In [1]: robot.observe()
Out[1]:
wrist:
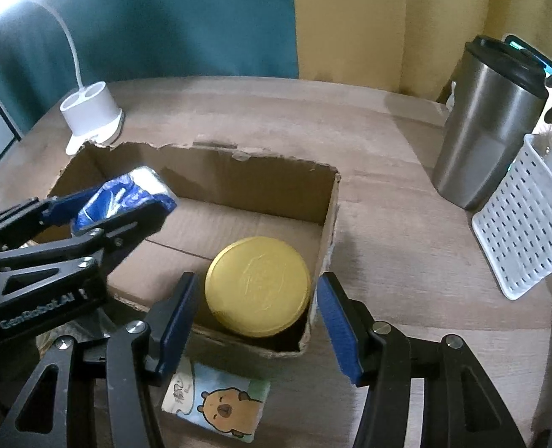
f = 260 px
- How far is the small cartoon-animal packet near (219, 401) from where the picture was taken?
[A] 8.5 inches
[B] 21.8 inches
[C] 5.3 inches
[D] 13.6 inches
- [C]
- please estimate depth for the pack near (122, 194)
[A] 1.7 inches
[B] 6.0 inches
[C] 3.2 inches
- [B]
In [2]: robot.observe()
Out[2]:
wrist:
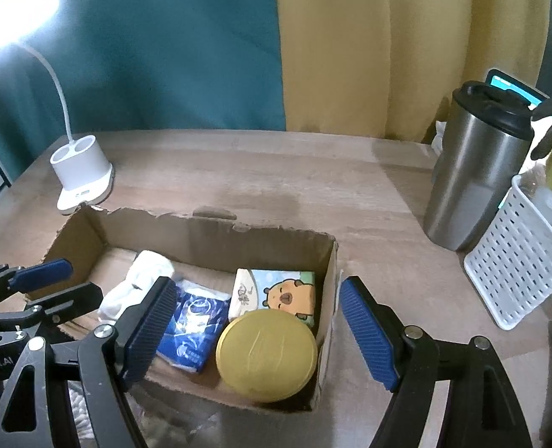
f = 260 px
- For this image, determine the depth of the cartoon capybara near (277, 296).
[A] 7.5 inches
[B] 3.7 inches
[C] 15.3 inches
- [A]
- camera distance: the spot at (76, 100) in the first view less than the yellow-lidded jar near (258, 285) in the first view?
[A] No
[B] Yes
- [A]
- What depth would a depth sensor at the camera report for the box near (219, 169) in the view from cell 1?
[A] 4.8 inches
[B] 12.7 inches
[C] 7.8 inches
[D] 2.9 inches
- [C]
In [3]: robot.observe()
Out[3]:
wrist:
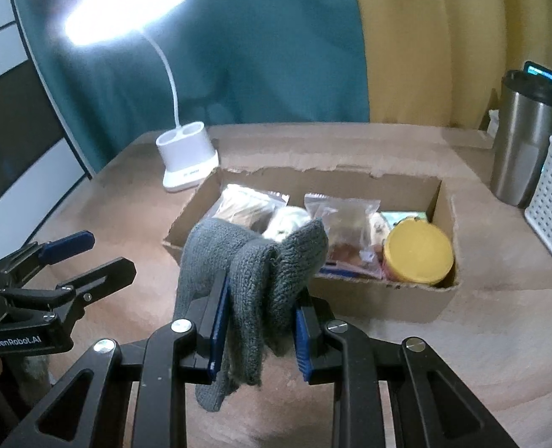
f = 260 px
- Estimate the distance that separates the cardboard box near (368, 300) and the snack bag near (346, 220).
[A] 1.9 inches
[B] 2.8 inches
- [B]
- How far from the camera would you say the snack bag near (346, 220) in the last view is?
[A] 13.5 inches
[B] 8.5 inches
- [B]
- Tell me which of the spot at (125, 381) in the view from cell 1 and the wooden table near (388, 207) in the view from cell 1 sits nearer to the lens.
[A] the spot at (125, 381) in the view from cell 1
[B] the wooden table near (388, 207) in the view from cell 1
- [A]
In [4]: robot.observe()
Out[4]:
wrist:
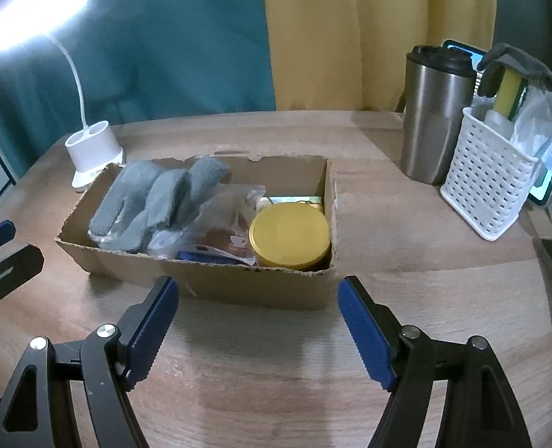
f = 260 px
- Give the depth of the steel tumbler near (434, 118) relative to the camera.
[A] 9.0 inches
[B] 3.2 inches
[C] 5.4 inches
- [A]
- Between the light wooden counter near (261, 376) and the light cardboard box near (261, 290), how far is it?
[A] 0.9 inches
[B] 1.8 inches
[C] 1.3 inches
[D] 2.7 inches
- [D]
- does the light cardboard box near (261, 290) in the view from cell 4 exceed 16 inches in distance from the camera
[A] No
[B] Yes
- [A]
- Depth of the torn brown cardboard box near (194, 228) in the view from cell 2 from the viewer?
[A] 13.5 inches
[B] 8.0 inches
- [B]
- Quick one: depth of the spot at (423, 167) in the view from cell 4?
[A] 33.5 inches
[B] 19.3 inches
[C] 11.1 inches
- [C]
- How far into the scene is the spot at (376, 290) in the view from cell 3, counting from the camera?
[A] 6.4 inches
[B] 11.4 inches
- [A]
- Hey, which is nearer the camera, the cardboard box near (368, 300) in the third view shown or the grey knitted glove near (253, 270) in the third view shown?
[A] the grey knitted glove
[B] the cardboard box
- [A]
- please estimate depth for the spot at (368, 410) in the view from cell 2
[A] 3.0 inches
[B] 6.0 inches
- [B]
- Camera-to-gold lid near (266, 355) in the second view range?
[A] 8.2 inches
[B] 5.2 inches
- [B]
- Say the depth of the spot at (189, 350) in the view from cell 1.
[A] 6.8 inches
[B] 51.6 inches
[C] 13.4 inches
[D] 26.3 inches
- [A]
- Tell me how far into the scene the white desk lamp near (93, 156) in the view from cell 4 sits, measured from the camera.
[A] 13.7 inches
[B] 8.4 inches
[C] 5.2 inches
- [A]
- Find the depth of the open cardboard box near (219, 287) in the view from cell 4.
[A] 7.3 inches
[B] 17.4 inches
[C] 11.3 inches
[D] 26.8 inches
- [A]
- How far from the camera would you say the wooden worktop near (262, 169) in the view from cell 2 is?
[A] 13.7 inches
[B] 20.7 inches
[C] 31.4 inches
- [A]
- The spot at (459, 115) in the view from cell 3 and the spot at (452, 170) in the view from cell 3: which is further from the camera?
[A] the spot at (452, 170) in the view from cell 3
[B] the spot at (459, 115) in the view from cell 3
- [B]
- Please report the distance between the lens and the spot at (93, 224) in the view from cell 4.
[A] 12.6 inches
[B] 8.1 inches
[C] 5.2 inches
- [B]
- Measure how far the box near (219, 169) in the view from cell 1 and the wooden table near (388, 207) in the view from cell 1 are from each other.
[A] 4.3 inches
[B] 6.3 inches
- [B]
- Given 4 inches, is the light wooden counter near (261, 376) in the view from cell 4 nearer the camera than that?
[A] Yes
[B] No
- [B]
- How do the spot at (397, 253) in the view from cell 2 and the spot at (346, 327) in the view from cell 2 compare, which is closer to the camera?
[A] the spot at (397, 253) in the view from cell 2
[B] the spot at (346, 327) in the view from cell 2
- [B]
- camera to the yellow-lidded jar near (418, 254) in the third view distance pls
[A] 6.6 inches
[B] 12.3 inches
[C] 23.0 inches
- [A]
